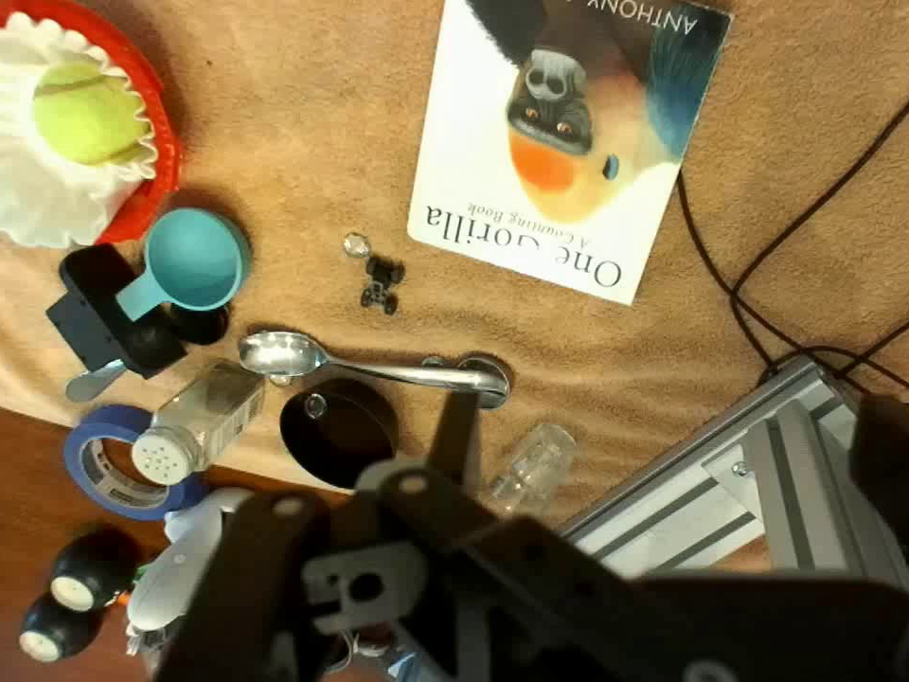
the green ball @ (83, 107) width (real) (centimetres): 5.8
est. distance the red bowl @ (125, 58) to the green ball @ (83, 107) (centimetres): 4.0
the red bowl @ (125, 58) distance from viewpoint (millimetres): 403
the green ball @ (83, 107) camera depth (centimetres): 41.1
